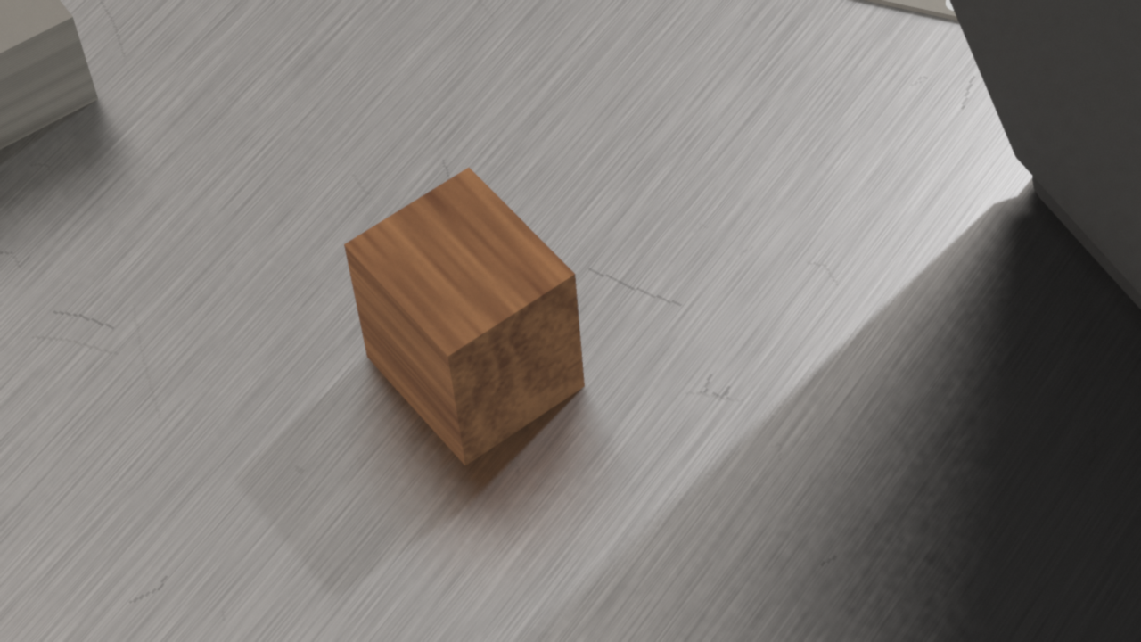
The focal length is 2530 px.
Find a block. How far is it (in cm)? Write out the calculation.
Location: (467, 314)
Edge pixels: (400, 209), (538, 416)
Apparent span = sqrt((538 - 400)**2 + (416 - 209)**2) = 249 px
Physical span ~ 5.5 cm
Depth = focal length * physical span / apparent span = 2530 * 5.5 / 249 = 55.9 cm
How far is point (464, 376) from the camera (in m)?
0.522
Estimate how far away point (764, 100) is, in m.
0.602
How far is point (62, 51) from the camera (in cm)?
59.5
